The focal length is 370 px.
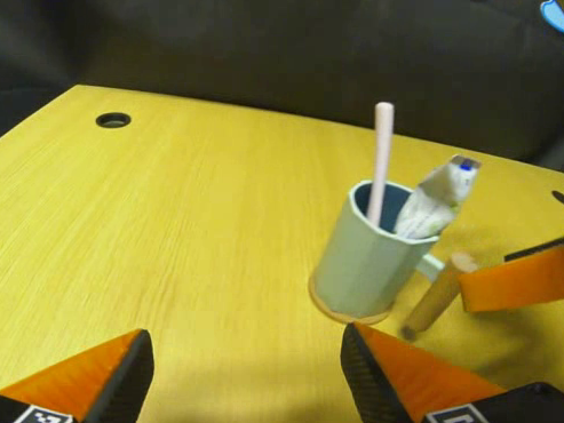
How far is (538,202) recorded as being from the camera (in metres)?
0.552

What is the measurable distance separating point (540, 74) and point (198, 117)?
2.160 ft

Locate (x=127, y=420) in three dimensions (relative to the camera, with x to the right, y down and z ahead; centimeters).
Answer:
(-5.0, 8.3, 9.9)

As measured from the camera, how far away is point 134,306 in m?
0.247

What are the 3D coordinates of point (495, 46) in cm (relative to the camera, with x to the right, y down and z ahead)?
(39.7, -32.5, 51.7)

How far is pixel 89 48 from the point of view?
19.75 inches

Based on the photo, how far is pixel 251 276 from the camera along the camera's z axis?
0.301 m

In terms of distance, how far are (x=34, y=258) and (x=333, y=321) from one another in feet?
0.825

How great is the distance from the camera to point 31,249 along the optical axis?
0.260 meters

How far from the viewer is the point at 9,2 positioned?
0.394 m

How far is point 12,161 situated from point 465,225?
574mm

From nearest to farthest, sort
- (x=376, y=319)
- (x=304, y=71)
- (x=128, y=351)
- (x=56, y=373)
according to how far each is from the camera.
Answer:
1. (x=56, y=373)
2. (x=128, y=351)
3. (x=376, y=319)
4. (x=304, y=71)

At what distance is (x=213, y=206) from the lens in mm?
371

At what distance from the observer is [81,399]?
0.084 meters

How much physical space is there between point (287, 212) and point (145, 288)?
0.179 metres

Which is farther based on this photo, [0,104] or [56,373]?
[0,104]

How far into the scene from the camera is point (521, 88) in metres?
0.570

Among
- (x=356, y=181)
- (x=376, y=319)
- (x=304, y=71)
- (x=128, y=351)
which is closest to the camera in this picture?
(x=128, y=351)

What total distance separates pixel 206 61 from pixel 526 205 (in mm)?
610

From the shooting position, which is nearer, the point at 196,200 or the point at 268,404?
the point at 268,404

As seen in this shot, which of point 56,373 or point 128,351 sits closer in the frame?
point 56,373

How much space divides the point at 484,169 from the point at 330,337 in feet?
1.709

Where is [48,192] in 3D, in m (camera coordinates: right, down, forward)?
(-0.240, -0.018, 0.323)
